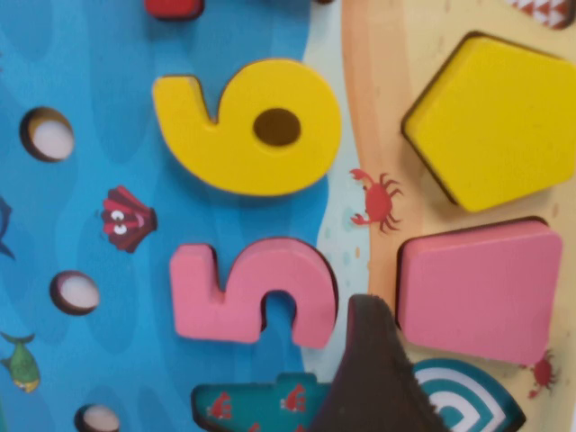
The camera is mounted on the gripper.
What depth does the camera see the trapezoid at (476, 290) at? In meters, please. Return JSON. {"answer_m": 0.12}
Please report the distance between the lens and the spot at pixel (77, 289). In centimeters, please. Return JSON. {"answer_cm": 14}
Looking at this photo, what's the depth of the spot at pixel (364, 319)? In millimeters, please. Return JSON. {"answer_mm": 98}
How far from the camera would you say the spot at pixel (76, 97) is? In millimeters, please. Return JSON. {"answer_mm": 121}
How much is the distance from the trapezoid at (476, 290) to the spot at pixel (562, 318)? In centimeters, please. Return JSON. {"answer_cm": 3}
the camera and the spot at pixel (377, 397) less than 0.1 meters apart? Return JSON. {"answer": true}
